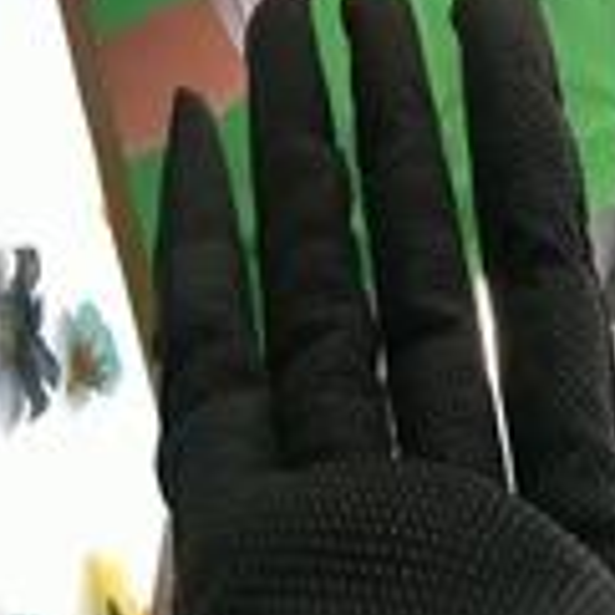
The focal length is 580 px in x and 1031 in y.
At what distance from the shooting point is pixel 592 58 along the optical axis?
121.3cm

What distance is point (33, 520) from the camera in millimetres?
308

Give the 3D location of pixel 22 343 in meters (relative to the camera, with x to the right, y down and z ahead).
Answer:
(-0.134, 0.008, 0.300)

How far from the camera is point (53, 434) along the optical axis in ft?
1.095

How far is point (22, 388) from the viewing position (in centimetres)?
31.0

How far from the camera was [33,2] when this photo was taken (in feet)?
1.179

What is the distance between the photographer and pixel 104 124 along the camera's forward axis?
1.467 ft

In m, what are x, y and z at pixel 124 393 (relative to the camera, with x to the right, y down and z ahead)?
(-0.124, 0.032, 0.428)

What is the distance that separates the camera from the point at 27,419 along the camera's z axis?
31.4 centimetres

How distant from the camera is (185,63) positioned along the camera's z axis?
2.180ft

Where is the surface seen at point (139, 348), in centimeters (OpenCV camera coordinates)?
(-12.4, 1.6, 46.3)

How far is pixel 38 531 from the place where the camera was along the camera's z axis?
312 millimetres
